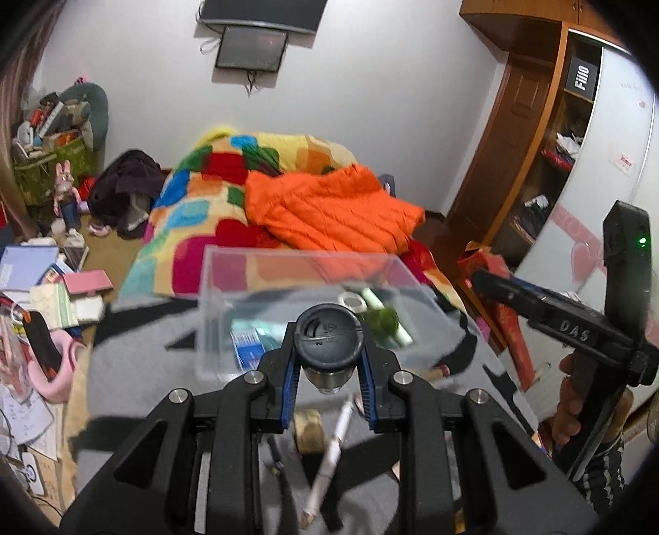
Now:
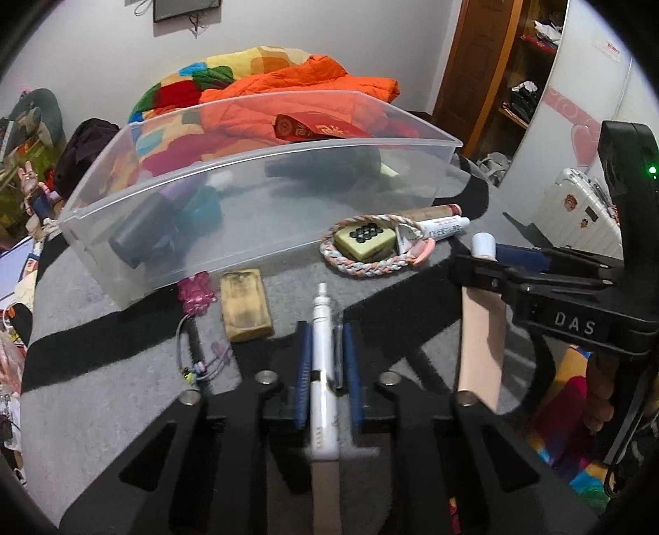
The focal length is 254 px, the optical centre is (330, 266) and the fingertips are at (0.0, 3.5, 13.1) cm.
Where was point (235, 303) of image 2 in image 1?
[306, 433]
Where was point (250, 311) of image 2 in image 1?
[315, 440]
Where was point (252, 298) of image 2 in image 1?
[316, 431]
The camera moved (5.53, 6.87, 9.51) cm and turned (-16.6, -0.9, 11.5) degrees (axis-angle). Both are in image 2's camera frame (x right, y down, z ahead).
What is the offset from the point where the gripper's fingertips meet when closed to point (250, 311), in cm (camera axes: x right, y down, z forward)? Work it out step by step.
In image 1: (315, 440)
Lens distortion: too large to triangulate
Depth: about 12.2 cm
Right of the camera: about -4.0 cm
Down from the camera: about 2.3 cm
Offset = (right, down, depth) - fingertips = (-4.0, 2.3, 12.2) - (0.0, 3.5, 13.1) = (-4.0, -1.2, -0.9) cm
Between the fingers? maybe
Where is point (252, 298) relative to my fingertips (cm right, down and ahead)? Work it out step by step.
In image 1: (316, 431)
Lens distortion: too large to triangulate
Depth: about 12.8 cm
Right of the camera: about -4.1 cm
Down from the camera: about 1.7 cm
Offset = (right, down, depth) - fingertips = (-4.1, 1.7, 12.8) - (0.0, 3.5, 13.1) = (-4.1, -1.8, -0.3) cm
Between the fingers? maybe
